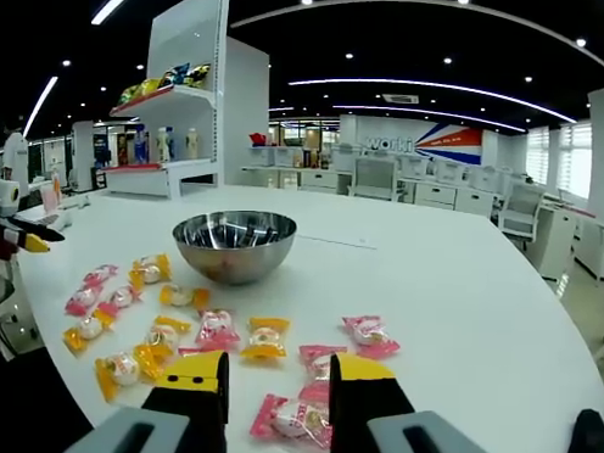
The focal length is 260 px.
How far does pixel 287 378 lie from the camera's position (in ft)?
0.734

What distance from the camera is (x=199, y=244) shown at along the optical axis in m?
0.418

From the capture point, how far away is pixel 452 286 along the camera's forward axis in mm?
399

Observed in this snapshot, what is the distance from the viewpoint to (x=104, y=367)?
0.563 ft

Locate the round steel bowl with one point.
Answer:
[234, 245]

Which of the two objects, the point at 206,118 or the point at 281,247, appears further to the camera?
the point at 206,118

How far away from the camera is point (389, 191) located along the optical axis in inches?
91.90

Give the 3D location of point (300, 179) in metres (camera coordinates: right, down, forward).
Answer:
(-0.015, -0.499, 2.711)

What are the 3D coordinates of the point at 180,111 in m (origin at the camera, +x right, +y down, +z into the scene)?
(-0.680, -0.670, 1.252)

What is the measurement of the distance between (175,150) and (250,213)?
1135 mm

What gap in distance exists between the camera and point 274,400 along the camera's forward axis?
187 millimetres

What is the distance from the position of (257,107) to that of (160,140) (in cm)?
262.3

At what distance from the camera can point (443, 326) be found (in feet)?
0.968

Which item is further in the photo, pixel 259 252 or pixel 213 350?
pixel 259 252

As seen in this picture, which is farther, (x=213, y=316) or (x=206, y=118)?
(x=206, y=118)

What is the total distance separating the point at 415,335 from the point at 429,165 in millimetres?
2256

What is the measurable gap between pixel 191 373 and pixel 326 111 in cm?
636.0

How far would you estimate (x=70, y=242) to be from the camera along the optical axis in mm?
506
